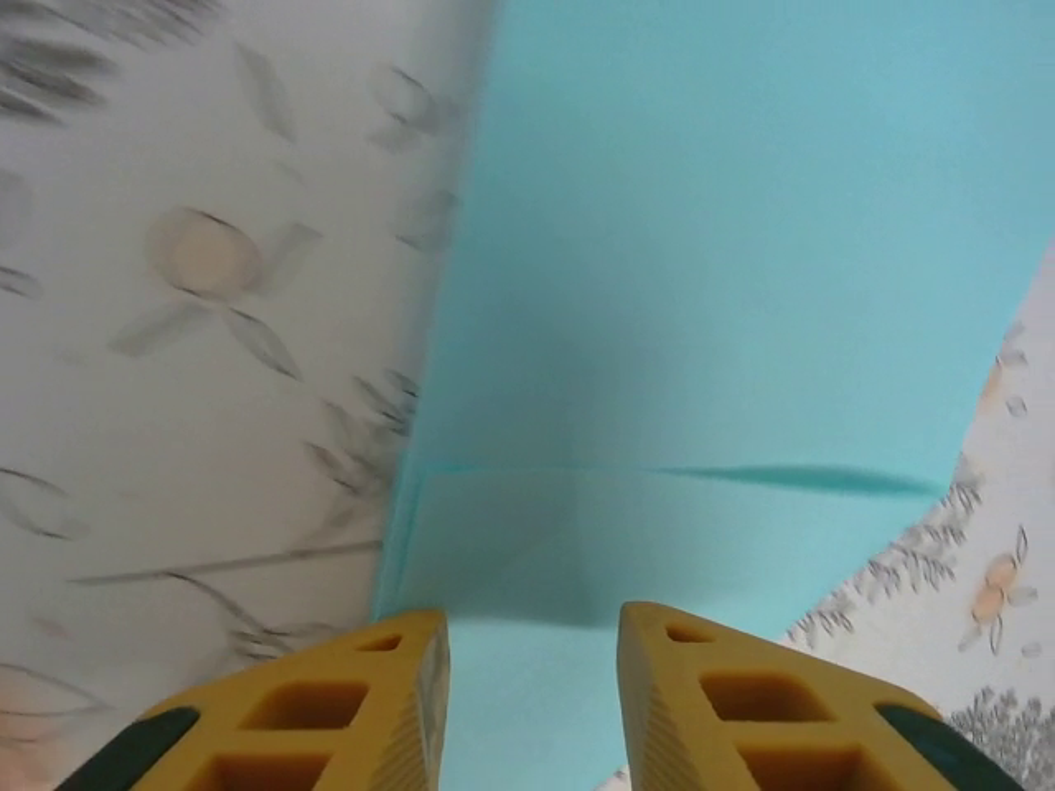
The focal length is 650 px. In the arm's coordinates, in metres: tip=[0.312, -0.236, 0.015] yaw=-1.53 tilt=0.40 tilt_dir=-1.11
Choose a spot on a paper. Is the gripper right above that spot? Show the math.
Paper: at (742, 297)
Spot straight below the gripper: (517, 611)
Offset right in the picture ≈ 0.037 m
Offset up in the picture ≈ 0.046 m
Picture right, in the arm's axes = (cos(yaw), sin(yaw)) = (cos(-1.53), sin(-1.53)) = (0.041, -0.999)
Picture up, in the arm's axes = (-sin(yaw), cos(yaw)) = (0.999, 0.041)
Move = offset right × picture right + offset up × picture up = 0.037 × (0.041, -0.999) + 0.046 × (0.999, 0.041) = (0.047, -0.035) m
New position = tip + move = (0.312, -0.236) + (0.047, -0.035) = (0.359, -0.271) m
Length of the move = √(0.047² + (-0.035)²) = 0.059 m
Lined up (within 0.02 m)? 0.059 ≥ 0.02, so no
